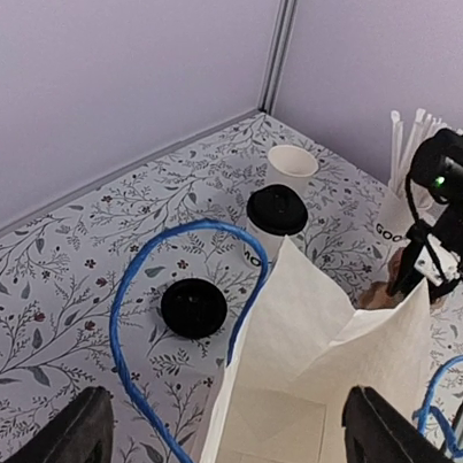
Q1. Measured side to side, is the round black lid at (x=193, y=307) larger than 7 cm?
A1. Yes.

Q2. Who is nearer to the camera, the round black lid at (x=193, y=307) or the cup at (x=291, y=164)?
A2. The round black lid is closer to the camera.

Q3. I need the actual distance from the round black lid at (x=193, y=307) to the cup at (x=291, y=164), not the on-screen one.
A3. About 30.0 cm.

